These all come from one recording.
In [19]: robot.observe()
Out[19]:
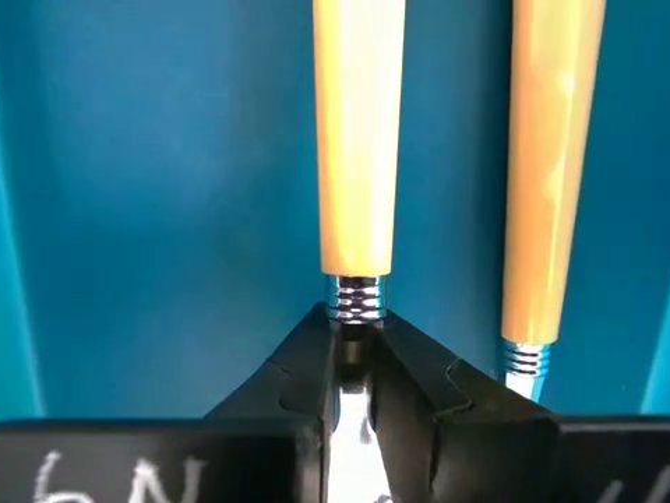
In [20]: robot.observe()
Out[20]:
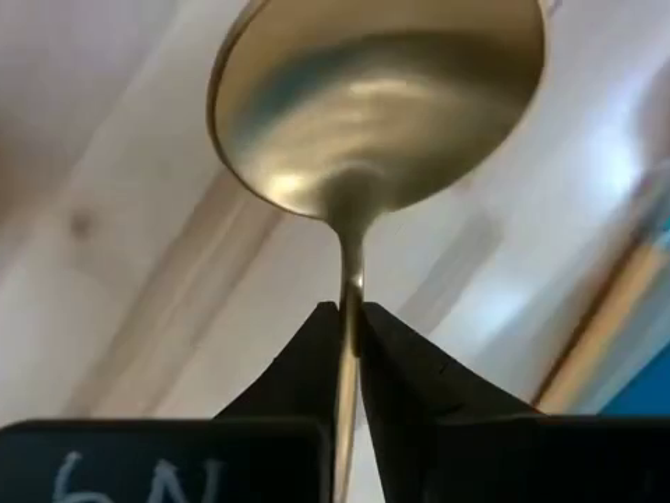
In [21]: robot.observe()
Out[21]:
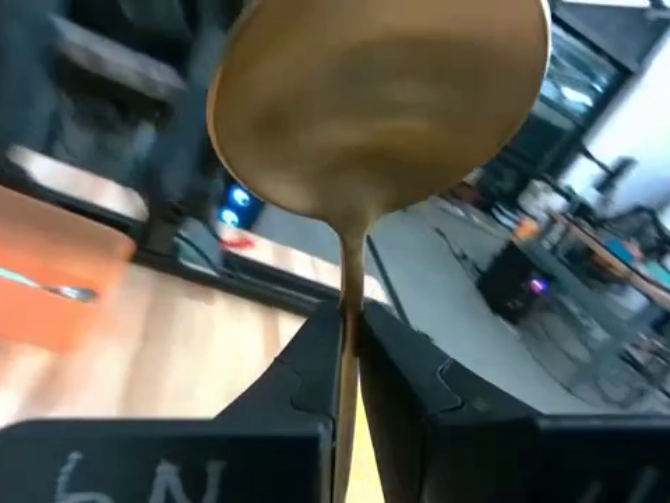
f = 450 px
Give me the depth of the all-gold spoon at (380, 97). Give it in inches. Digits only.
3.8
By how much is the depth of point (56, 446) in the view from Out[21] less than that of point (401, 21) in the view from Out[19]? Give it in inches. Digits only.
1.9
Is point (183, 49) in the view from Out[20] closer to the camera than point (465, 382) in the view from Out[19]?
no
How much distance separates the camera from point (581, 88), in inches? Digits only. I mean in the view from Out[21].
193.7
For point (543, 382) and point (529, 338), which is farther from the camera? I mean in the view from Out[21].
point (529, 338)
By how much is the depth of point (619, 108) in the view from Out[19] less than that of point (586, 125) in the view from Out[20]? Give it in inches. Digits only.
2.2
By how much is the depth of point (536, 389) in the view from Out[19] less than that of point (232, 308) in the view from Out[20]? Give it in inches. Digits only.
0.9
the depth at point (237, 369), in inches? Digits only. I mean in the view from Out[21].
19.4
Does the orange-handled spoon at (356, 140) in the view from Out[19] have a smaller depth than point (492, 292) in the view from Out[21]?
yes
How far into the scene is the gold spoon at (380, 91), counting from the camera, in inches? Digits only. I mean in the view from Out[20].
3.8
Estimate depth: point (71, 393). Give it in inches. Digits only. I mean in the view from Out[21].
14.6
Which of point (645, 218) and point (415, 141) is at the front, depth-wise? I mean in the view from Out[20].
point (415, 141)
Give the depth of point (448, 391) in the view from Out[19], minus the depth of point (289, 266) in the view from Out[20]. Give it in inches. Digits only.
-3.1
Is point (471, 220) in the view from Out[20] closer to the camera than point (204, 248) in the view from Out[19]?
no
